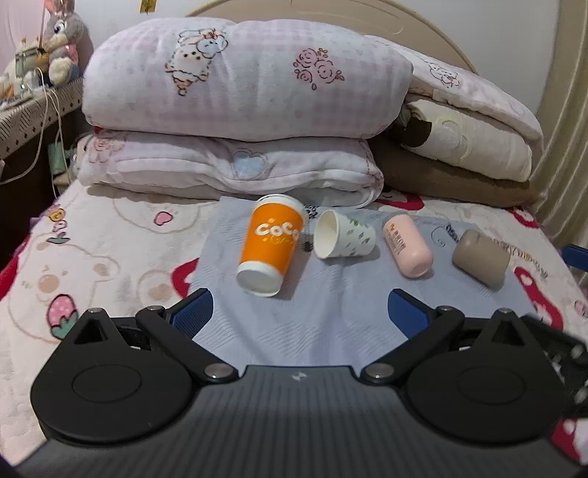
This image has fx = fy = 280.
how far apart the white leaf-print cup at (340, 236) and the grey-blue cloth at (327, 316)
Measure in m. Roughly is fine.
0.11 m

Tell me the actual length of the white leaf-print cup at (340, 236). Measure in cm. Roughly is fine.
10 cm

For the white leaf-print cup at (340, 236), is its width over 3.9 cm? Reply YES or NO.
YES

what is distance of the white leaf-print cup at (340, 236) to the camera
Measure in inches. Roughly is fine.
15 in

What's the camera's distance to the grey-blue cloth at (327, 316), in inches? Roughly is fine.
13 in

